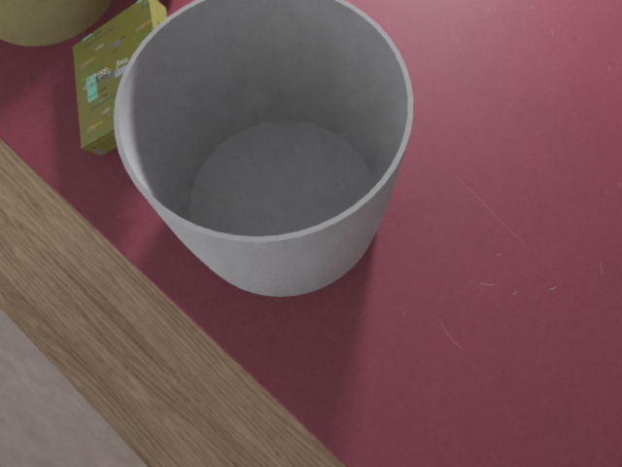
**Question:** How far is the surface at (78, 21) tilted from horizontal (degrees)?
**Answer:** 78

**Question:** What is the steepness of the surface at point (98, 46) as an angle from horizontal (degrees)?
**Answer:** 27

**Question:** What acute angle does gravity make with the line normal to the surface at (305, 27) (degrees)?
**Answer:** 89

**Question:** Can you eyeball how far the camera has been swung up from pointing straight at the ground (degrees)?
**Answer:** 20

